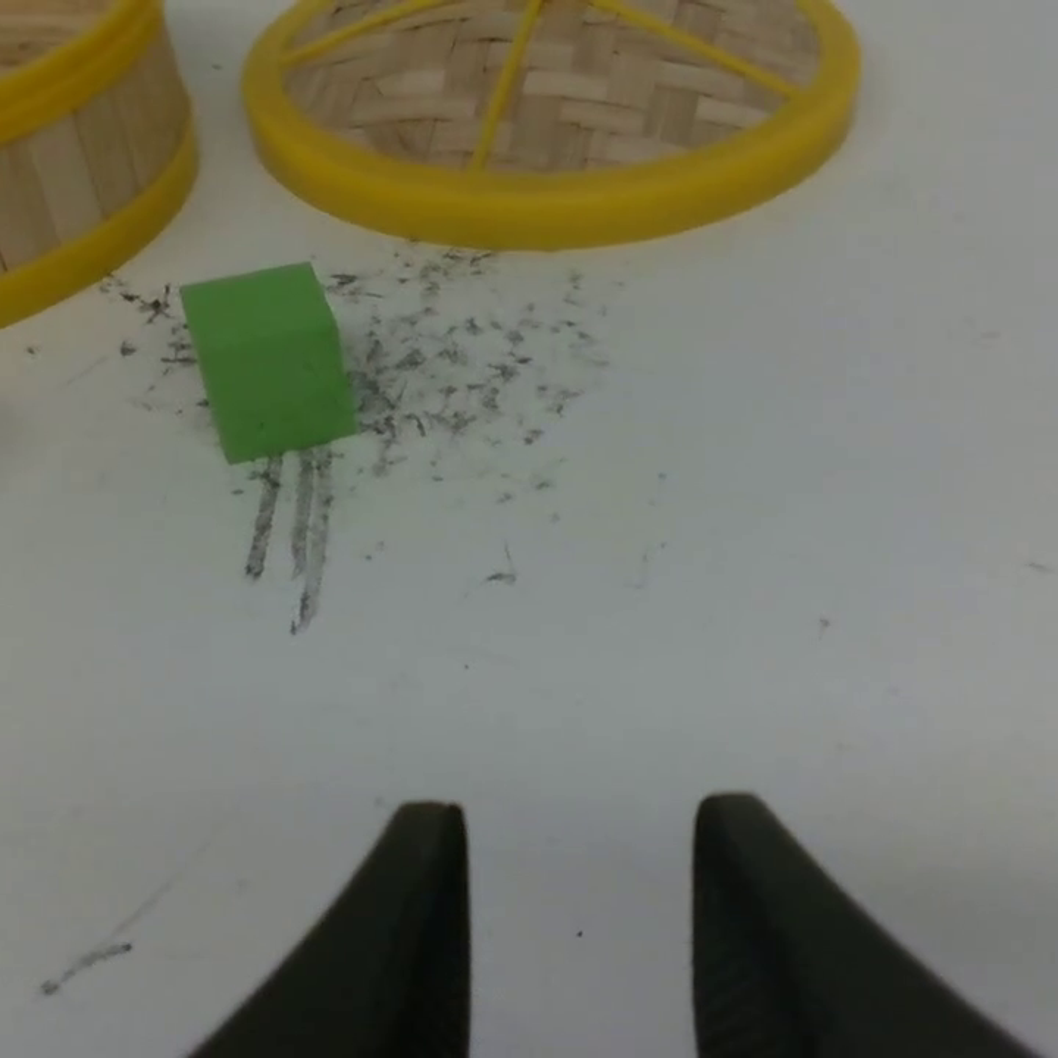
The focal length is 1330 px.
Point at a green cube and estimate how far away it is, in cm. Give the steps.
Location: (262, 321)
Edge pixels: (248, 274), (295, 449)
Span in pixels = sqrt((295 - 248)^2 + (449 - 274)^2) = 181 px
True span: about 4.6 cm
Distance from the camera = focal length * true span / span in pixels = 1330 * 4.6 / 181 = 33.8 cm
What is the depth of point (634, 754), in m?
0.27
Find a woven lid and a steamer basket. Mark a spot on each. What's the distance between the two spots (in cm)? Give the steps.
Woven lid: pixel (641, 78), depth: about 43.9 cm
Steamer basket: pixel (476, 122), depth: about 42.9 cm
Difference across the image: about 5.7 cm
Depth difference = 43.9 - 42.9 = 1.0 cm
Straight-line distance = sqrt(difference across the image^2 + depth difference^2) = sqrt(5.7^2 + 1.0^2) = 5.8 cm
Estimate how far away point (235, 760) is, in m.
0.27
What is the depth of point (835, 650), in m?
0.29
